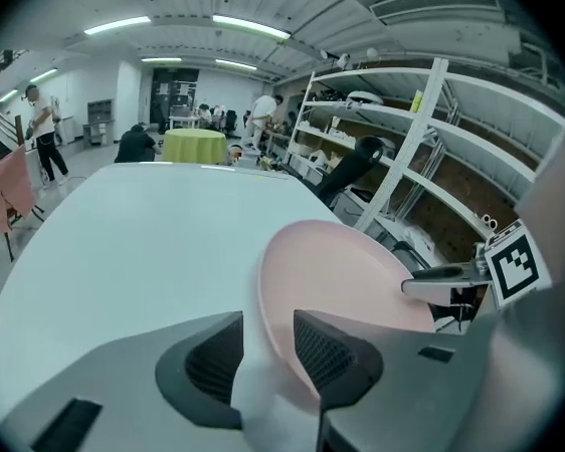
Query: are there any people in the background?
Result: yes, a few people
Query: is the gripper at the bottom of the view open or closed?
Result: it's open
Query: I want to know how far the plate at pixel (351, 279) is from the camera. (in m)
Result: about 0.215 m
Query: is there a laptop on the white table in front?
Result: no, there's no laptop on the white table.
